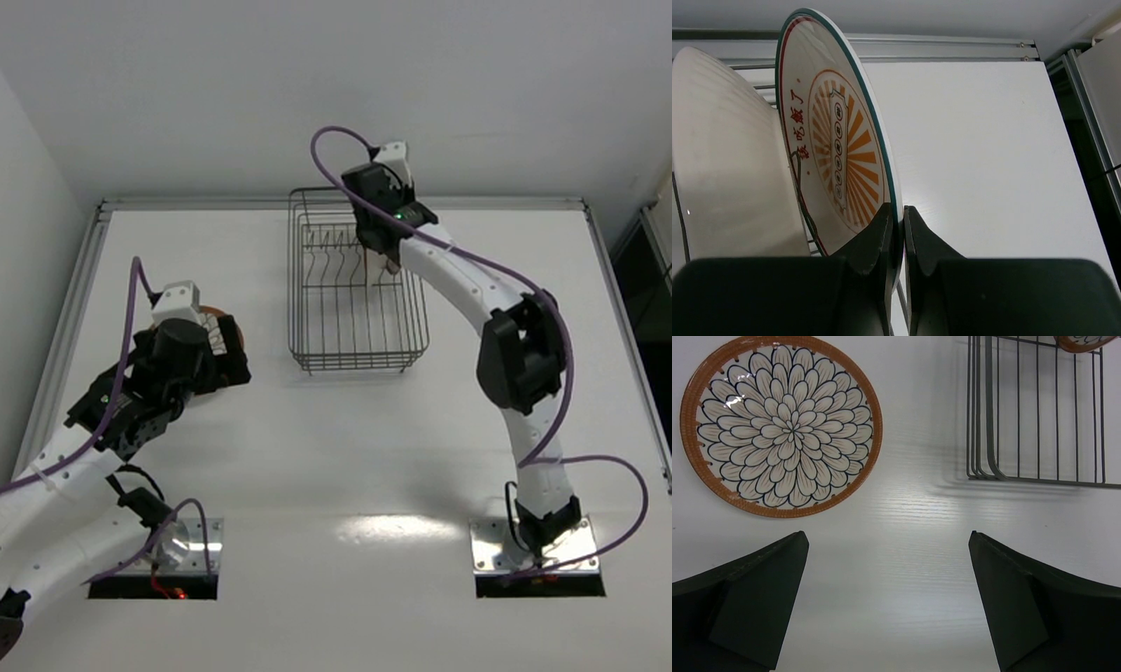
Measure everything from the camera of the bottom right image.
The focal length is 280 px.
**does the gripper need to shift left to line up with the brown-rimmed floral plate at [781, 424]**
Yes

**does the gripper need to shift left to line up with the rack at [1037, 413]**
No

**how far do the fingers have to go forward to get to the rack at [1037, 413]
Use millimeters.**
269

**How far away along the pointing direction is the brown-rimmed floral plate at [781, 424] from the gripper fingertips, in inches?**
7.7

